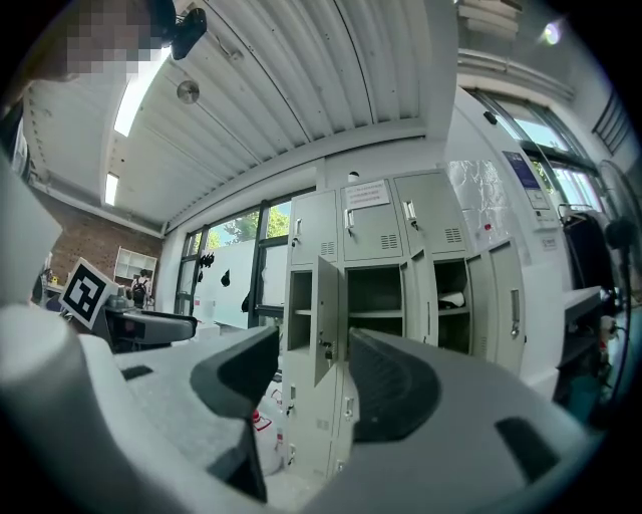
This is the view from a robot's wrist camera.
Ranking point column 251, row 335 and point column 377, row 157 by distance from the camera, which comes out farther? Point column 377, row 157 is further.
Is point column 214, row 205 or is point column 358, row 360 the farther one from the camera? I'd go with point column 214, row 205.
Which is the far one, point column 177, row 193 or point column 195, row 217? Point column 195, row 217 lies farther out.
